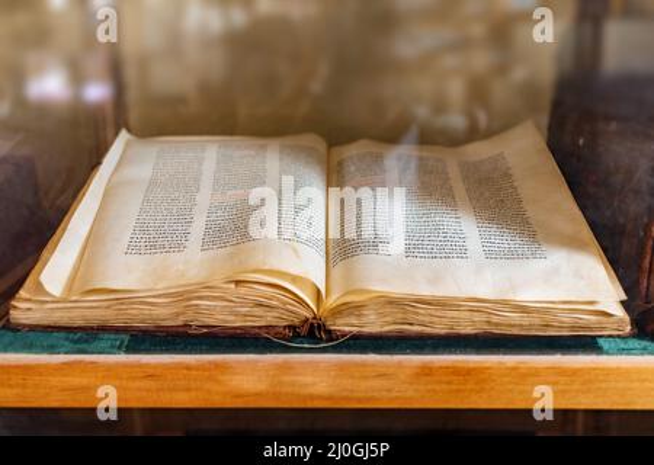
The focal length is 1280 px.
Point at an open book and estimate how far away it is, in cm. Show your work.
Location: (324, 241)
Opposite edges: (54, 241), (595, 241)
Size in pixels = 595 − 54 = 541 px
Actual size ≈ 59.0 cm
Depth = focal length × actual size / size in pixels = 1280 × 59.0 / 541 = 139.6 cm
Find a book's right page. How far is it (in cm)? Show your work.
Location: (462, 224)
Opposite edges: (329, 207), (596, 244)
Size in pixels = √((596 − 329)² + (244 − 207)²) = 270 px
Actual size ≈ 30.3 cm
Depth = focal length × actual size / size in pixels = 1280 × 30.3 / 270 = 143.6 cm
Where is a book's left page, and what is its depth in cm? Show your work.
Location: (204, 217)
Opposite edges: (44, 272), (323, 188)
Size in pixels = √((323 − 44)² + (272 − 188)²) = 291 px
Actual size ≈ 32.8 cm
Depth = focal length × actual size / size in pixels = 1280 × 32.8 / 291 = 144.3 cm
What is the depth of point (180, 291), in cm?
131.5
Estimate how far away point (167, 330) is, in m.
1.34
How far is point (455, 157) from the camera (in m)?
1.59
